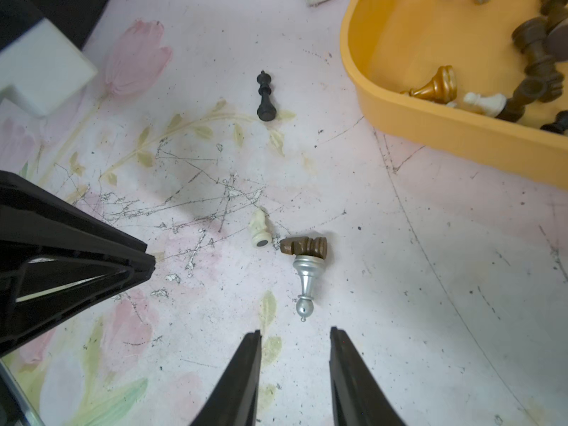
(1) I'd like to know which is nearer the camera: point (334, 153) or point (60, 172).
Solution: Point (334, 153), I think.
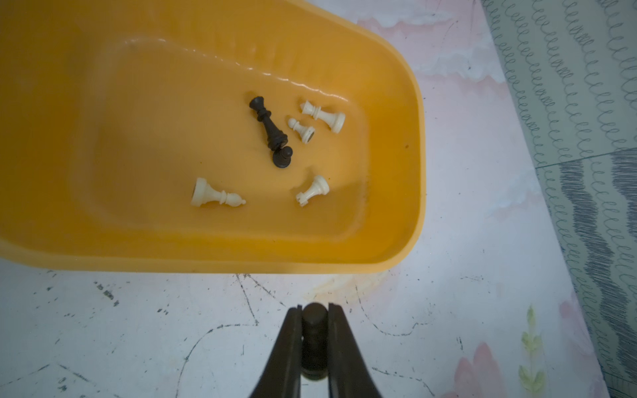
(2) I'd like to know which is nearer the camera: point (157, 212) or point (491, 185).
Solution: Point (157, 212), I think.
